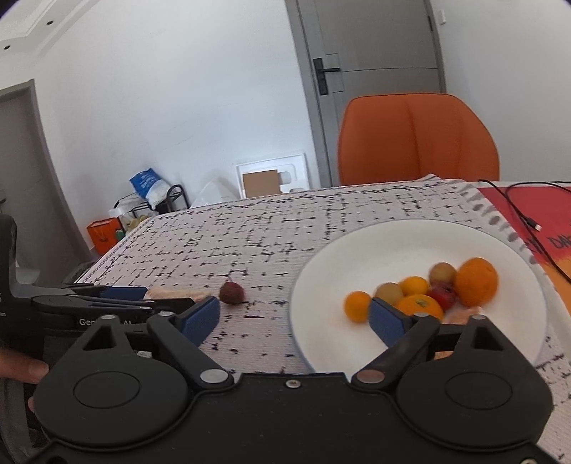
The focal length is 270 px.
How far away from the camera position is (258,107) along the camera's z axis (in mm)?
1540

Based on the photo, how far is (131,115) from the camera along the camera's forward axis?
161.9 cm

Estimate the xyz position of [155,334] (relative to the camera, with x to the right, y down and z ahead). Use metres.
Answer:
(-0.044, 0.031, 0.072)

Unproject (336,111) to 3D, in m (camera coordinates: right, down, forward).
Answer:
(0.261, -0.755, 1.482)

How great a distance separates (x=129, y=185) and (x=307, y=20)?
1850mm

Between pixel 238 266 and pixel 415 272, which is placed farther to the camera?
pixel 238 266

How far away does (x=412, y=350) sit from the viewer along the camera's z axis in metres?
0.07

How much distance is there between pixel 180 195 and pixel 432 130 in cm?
172.3

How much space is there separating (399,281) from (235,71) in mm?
1683

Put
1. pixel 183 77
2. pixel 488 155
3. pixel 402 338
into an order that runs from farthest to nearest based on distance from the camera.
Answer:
pixel 183 77 > pixel 488 155 > pixel 402 338

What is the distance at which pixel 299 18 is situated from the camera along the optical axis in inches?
47.23

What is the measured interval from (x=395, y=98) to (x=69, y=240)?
295.8 centimetres

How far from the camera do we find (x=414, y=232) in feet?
0.83

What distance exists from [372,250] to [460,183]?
282 millimetres

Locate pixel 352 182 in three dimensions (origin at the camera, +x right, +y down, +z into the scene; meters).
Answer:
(0.144, -0.128, 0.632)

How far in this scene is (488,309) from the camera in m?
0.17

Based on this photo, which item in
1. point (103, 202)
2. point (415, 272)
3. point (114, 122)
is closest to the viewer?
point (415, 272)

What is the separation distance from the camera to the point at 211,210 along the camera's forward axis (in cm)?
50.7

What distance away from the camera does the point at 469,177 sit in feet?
2.00

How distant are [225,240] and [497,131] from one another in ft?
3.95

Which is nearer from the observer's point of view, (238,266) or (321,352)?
(321,352)

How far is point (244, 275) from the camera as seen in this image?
298 millimetres

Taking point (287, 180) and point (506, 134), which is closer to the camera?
point (506, 134)
